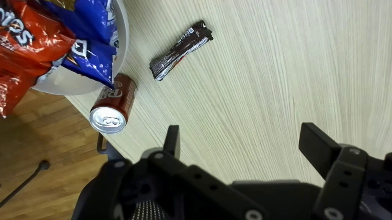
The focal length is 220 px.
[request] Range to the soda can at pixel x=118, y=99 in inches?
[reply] About 13.9 inches.
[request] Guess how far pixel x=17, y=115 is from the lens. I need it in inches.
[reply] About 54.1 inches.
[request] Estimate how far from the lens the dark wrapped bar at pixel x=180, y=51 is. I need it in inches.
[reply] About 14.8 inches.
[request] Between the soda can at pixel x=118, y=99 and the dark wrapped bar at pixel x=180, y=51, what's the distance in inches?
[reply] About 5.1 inches.
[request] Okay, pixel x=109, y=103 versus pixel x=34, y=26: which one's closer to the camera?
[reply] Pixel x=34, y=26.
